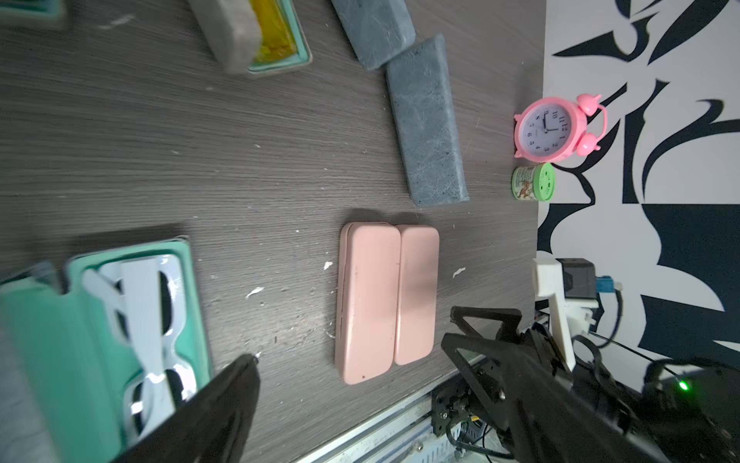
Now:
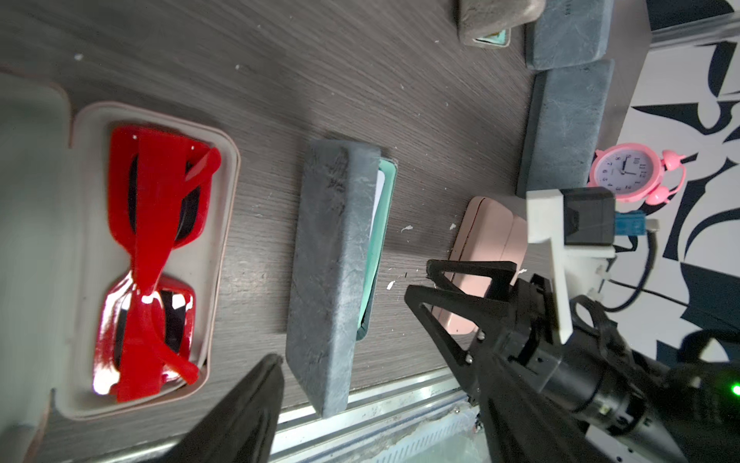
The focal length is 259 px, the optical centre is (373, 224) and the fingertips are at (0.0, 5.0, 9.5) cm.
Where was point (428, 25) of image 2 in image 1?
[185, 76]
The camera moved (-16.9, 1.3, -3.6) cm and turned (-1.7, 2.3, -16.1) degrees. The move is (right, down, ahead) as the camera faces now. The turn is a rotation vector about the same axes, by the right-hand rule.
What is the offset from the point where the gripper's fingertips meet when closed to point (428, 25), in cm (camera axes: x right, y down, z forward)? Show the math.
Same point in image 1: (185, 76)
Lens distortion: small
With the camera's turn undone = (185, 76) rotated by (1.7, -2.3, 16.1) degrees = (217, 11)
Disparity in x = 217 − 428 = -211 px
Pixels from centre = 217 − 373 = -156 px
Depth = (focal length × move right − pixels from centre × move ahead) / disparity = (259 × (-16.9) − (-156) × (-3.6)) / (-211) = (-4377.1 − 561.6) / (-211) = -4938.7 / (-211) = 23.4 cm
Right of the camera ≈ 4.9 cm
Down from the camera ≈ -16.9 cm
Offset = (right, down, depth) − fingertips = (4.9, -16.9, 23.4) − (0.0, 5.0, 9.5) = (4.9, -21.9, 13.9) cm
Between the fingers? no
